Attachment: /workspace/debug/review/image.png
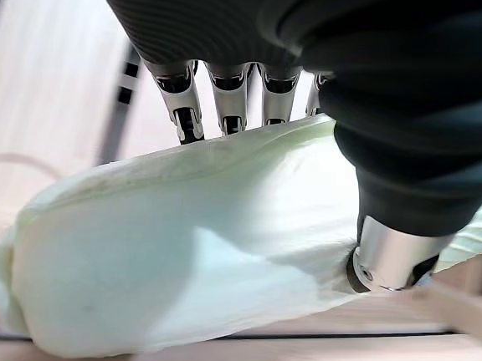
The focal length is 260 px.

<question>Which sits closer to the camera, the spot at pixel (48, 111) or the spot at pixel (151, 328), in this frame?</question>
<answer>spot at pixel (151, 328)</answer>
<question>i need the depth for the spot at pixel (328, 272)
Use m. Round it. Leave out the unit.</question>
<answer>0.09</answer>
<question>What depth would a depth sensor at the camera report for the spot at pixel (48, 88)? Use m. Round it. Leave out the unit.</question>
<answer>0.16</answer>
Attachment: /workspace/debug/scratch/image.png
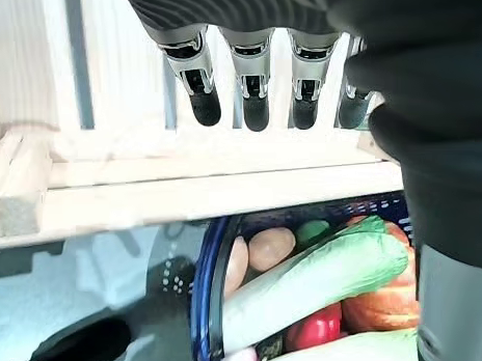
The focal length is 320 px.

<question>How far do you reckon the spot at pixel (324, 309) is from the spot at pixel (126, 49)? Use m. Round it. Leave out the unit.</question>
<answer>0.42</answer>
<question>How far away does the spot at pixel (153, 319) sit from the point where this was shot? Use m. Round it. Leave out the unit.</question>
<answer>0.63</answer>
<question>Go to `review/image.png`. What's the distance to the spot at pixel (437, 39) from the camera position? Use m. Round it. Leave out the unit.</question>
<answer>0.04</answer>
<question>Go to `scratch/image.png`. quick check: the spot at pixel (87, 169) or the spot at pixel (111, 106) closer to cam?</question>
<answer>spot at pixel (87, 169)</answer>
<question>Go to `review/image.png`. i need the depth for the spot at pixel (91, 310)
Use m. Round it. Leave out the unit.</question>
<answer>0.08</answer>
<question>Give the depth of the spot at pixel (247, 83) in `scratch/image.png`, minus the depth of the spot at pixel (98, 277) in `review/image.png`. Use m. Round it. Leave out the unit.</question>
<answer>0.09</answer>
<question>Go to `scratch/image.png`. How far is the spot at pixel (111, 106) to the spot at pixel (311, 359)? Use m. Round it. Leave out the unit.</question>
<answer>0.37</answer>
